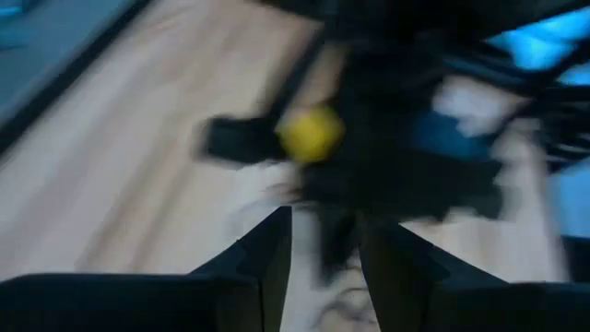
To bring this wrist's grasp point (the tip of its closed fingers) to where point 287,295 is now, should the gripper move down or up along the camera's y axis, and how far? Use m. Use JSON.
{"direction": "down", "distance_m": 0.120}

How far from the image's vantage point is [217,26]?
1.707ft

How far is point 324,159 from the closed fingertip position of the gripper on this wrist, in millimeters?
55

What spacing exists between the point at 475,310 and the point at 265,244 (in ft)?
0.146

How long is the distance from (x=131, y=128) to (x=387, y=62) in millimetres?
356

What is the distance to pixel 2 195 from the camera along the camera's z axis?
319 millimetres

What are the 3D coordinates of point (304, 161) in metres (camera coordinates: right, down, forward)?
(0.004, -0.004, 0.166)

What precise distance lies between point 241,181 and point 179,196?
0.076m

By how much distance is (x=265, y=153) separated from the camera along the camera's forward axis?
159 mm

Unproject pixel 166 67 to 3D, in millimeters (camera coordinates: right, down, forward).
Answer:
(-200, -153, 451)

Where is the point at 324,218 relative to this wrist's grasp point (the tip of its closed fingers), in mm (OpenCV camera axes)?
(6, 11, 69)

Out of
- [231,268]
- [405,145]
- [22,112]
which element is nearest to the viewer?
[231,268]

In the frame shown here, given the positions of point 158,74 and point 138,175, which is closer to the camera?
point 138,175

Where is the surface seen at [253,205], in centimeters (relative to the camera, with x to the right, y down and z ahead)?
(-5.5, 4.6, 37.0)

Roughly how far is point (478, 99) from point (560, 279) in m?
0.326

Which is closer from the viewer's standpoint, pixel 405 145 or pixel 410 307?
pixel 410 307

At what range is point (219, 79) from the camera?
0.460 meters

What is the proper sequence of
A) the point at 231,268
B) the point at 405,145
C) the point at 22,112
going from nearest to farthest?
the point at 231,268 → the point at 405,145 → the point at 22,112

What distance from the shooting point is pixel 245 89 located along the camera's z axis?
1.512 feet

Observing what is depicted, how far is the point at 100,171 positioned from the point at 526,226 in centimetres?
58.5

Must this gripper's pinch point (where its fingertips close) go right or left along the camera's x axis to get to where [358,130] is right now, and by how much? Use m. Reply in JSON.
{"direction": "right", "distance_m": 0.020}

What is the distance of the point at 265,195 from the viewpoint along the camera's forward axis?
380mm

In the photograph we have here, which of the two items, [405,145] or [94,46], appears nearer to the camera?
[405,145]

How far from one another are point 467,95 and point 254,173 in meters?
0.439

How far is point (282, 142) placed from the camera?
173mm

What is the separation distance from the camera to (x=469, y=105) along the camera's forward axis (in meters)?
0.547

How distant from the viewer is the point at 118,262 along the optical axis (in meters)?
0.310
